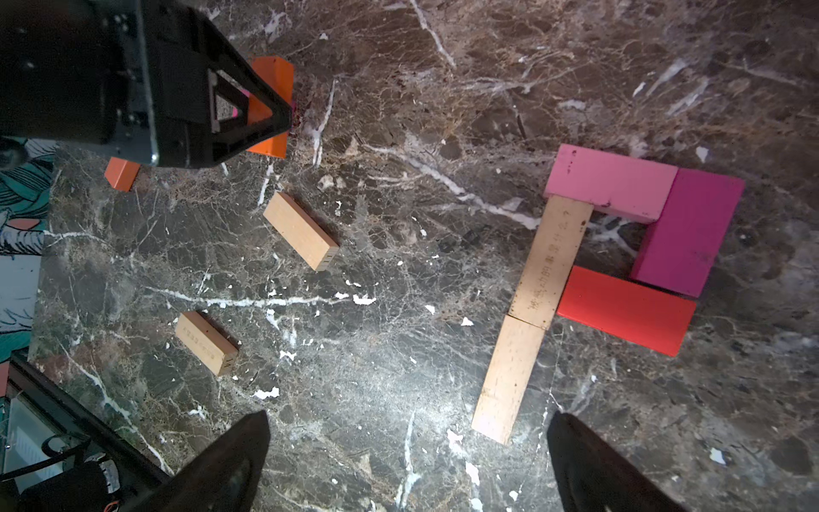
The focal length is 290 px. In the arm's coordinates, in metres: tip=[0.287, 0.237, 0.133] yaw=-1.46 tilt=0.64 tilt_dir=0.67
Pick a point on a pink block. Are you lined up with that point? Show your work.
Pink block: at (609, 182)
Spot straight below the gripper: (467, 350)
Error right in the image ≈ 0.086 m
Error up in the image ≈ 0.100 m
Image right, in the arm's axes = (cos(yaw), sin(yaw)) = (cos(-1.46), sin(-1.46)) = (0.111, -0.994)
Image up, in the arm's axes = (-sin(yaw), cos(yaw)) = (0.994, 0.111)
Move = error right × image right + error up × image up = 0.086 × (0.111, -0.994) + 0.100 × (0.994, 0.111) = (0.109, -0.074) m
New position = tip + move = (0.287, 0.237) + (0.109, -0.074) = (0.396, 0.163) m
Distance to move = √(0.109² + (-0.074)²) = 0.132 m
Lined up (within 0.02 m)? 0.132 ≥ 0.02, so no
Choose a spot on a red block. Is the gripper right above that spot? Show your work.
Red block: at (625, 310)
Spot straight below the gripper: (467, 350)
Error right in the image ≈ 0.091 m
Error up in the image ≈ 0.031 m
Image right, in the arm's axes = (cos(yaw), sin(yaw)) = (cos(-1.46), sin(-1.46)) = (0.111, -0.994)
Image up, in the arm's axes = (-sin(yaw), cos(yaw)) = (0.994, 0.111)
Move = error right × image right + error up × image up = 0.091 × (0.111, -0.994) + 0.031 × (0.994, 0.111) = (0.041, -0.087) m
New position = tip + move = (0.287, 0.237) + (0.041, -0.087) = (0.328, 0.150) m
Distance to move = √(0.041² + (-0.087)²) = 0.096 m
Lined up (within 0.02 m)? 0.096 ≥ 0.02, so no
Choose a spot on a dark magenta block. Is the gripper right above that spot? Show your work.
Dark magenta block: at (689, 231)
Spot straight below the gripper: (467, 350)
Error right in the image ≈ 0.120 m
Error up in the image ≈ 0.072 m
Image right, in the arm's axes = (cos(yaw), sin(yaw)) = (cos(-1.46), sin(-1.46)) = (0.111, -0.994)
Image up, in the arm's axes = (-sin(yaw), cos(yaw)) = (0.994, 0.111)
Move = error right × image right + error up × image up = 0.120 × (0.111, -0.994) + 0.072 × (0.994, 0.111) = (0.085, -0.111) m
New position = tip + move = (0.287, 0.237) + (0.085, -0.111) = (0.372, 0.126) m
Distance to move = √(0.085² + (-0.111)²) = 0.140 m
Lined up (within 0.02 m)? 0.140 ≥ 0.02, so no
